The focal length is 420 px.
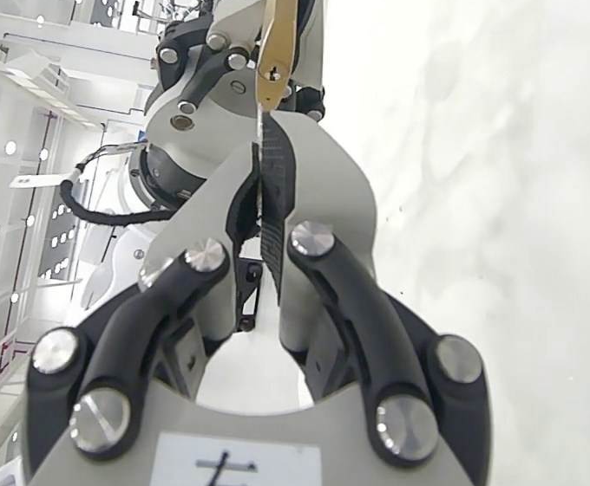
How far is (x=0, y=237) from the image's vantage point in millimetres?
5618

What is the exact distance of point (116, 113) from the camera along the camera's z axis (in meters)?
6.147

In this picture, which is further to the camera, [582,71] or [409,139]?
[409,139]

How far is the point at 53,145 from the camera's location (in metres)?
6.122

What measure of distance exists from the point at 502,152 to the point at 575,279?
8.0 centimetres

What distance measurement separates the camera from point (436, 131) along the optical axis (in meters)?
0.310

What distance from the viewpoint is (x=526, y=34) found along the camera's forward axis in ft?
0.754

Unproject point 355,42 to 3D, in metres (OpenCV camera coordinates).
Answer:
(0.075, -0.226, 0.446)

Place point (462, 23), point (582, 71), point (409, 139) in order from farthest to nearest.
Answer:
1. point (409, 139)
2. point (462, 23)
3. point (582, 71)

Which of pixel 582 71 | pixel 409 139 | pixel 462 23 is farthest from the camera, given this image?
pixel 409 139

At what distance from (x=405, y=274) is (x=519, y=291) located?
11.0cm

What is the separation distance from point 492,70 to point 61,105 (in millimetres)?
6683

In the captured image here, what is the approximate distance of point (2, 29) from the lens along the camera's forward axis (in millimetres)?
3989

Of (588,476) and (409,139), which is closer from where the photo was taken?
(588,476)

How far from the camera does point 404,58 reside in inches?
13.79

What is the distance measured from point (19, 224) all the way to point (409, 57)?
7.116m

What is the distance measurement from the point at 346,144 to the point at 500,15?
228 millimetres

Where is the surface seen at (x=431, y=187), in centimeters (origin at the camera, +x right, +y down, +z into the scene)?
(10.2, -4.2, 31.8)

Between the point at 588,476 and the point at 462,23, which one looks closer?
the point at 588,476

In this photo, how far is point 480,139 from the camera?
26.8 cm

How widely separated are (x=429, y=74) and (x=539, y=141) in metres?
0.121

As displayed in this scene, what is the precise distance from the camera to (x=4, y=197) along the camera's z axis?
18.090ft

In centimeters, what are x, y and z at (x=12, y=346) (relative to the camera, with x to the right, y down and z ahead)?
(-423.1, 162.1, 620.0)
